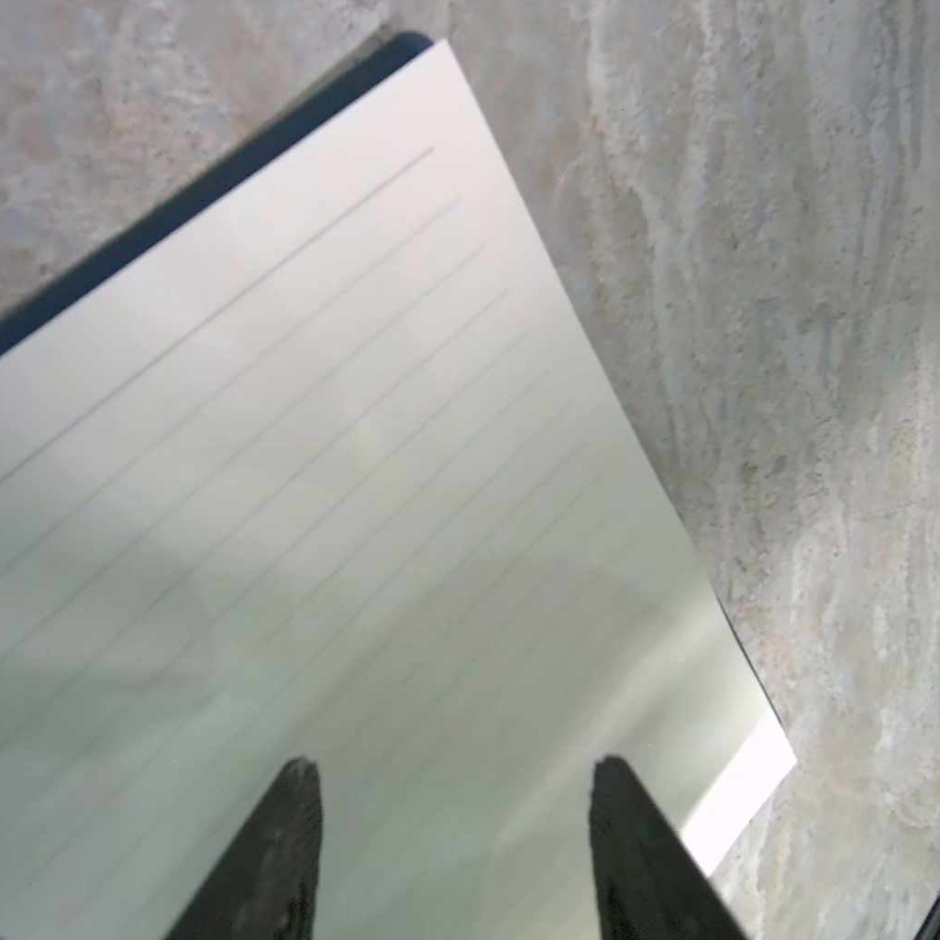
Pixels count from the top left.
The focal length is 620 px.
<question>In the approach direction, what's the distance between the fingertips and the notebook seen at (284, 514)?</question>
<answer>3.3 cm</answer>
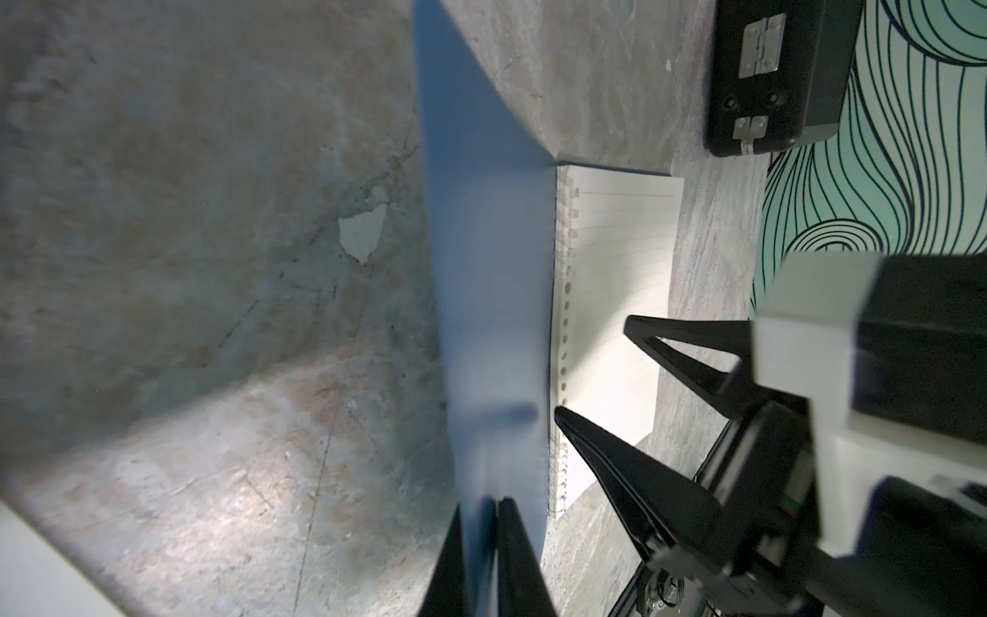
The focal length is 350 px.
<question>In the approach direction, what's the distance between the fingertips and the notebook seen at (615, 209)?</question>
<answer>15.9 cm</answer>
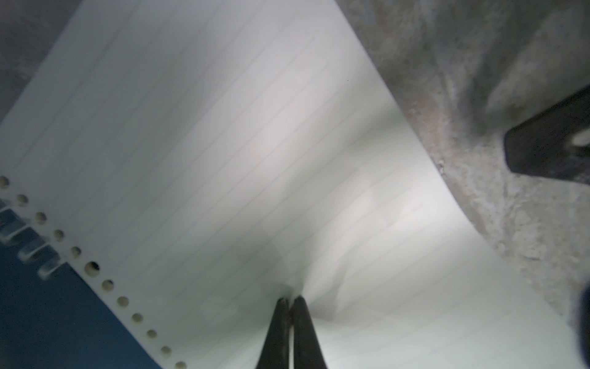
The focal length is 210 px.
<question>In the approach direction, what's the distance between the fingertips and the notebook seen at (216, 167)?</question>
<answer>1.6 cm</answer>
